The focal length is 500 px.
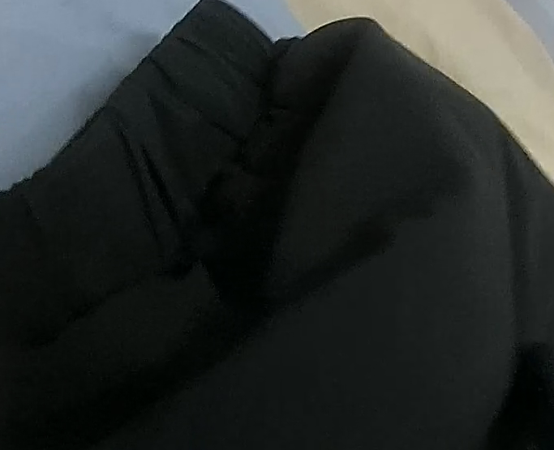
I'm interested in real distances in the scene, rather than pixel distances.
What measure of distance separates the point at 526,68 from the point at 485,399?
0.271 metres

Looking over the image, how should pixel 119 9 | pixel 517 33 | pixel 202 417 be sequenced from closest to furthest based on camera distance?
1. pixel 202 417
2. pixel 119 9
3. pixel 517 33

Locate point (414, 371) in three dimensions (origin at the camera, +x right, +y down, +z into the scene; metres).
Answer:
(0.023, 0.025, 0.080)

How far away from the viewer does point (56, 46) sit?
0.107 m

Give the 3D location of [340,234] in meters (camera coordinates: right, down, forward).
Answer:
(0.012, 0.002, 0.093)

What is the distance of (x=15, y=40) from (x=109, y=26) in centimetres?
2.6

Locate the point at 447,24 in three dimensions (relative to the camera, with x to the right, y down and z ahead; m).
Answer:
(0.086, -0.106, 0.235)

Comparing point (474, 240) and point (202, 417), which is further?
point (474, 240)

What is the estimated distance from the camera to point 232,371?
0.075 metres

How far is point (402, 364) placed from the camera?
0.080 m

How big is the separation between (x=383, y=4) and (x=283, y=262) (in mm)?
163

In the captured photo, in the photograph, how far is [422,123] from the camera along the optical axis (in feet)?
0.342

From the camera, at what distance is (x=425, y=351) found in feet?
0.269

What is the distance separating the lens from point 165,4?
0.132 metres

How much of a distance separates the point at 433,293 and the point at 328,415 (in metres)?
0.030

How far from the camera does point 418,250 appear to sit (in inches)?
3.56

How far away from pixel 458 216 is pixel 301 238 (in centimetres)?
3.2

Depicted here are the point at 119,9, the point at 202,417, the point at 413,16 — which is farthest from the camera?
the point at 413,16

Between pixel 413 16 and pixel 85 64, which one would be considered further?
pixel 413 16

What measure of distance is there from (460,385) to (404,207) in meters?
0.036

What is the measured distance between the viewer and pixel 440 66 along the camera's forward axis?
0.692 ft

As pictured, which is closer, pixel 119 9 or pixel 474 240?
pixel 474 240

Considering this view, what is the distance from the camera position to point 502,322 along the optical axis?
0.293ft
